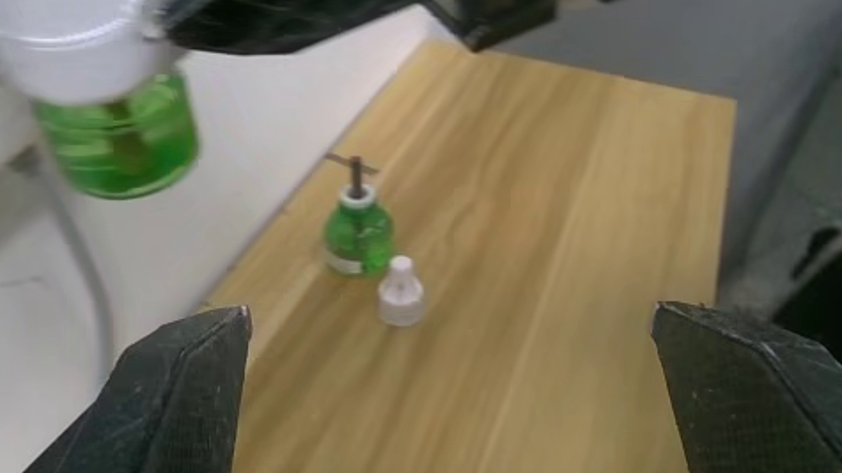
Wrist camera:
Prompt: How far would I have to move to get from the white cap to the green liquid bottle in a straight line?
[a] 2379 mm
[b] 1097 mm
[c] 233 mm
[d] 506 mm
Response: c

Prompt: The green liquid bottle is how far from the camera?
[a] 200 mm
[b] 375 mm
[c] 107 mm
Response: a

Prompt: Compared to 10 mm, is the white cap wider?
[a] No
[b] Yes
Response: b

